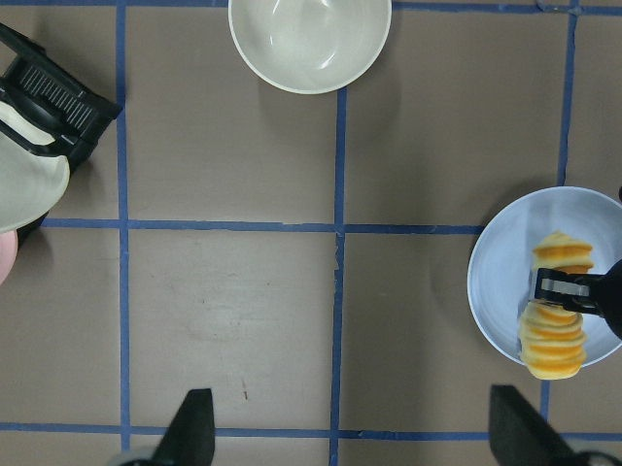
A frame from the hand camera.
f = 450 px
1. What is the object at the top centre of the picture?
It is an empty white dish.
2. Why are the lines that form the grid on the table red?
They are blue, not red.
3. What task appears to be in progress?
A robotic gripper appears to be picking up or placing a yellow, ridged food-like item on the dish at the right.
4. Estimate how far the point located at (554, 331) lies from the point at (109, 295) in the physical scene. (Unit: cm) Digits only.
47.7
